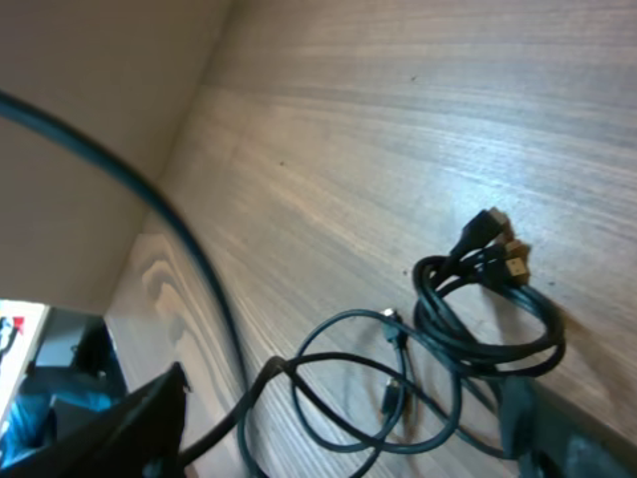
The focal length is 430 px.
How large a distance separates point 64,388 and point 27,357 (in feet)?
1.18

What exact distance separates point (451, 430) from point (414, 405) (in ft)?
0.12

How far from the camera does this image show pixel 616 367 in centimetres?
22.8

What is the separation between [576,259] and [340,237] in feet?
0.72

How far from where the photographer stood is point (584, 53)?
0.922 ft

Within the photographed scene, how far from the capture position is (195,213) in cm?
69.5

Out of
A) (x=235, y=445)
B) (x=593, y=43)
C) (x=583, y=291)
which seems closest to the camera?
(x=583, y=291)

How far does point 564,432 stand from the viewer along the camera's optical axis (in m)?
0.07

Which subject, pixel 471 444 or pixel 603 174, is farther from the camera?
pixel 471 444

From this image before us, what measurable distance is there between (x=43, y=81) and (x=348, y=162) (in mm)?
563

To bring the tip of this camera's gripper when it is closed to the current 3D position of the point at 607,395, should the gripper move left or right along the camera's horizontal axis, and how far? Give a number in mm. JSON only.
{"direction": "right", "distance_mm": 155}

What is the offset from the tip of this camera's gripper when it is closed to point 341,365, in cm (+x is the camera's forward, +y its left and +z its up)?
(29.1, -1.5, -7.9)

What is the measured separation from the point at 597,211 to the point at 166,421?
26.7 cm

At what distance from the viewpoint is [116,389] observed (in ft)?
7.50

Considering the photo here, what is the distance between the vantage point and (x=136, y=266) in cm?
83.8

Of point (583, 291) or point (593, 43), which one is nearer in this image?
point (583, 291)

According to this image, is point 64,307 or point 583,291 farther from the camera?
point 64,307

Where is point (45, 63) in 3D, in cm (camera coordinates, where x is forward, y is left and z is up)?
(70.2, 42.7, 27.7)

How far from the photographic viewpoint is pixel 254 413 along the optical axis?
1.523ft

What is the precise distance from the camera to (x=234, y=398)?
0.50m

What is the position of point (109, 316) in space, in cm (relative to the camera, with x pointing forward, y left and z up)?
(88.8, 41.5, -15.5)

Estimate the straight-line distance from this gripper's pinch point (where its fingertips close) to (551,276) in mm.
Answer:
223

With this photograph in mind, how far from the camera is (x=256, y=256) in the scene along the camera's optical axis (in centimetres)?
53.1

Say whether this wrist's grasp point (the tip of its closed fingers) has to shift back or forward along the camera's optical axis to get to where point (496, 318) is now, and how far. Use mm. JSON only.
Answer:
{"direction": "forward", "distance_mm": 193}

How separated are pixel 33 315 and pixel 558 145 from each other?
218.3cm

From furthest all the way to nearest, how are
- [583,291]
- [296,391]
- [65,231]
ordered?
[65,231] → [296,391] → [583,291]

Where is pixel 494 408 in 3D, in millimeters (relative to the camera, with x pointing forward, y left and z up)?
(274, -116, -111)
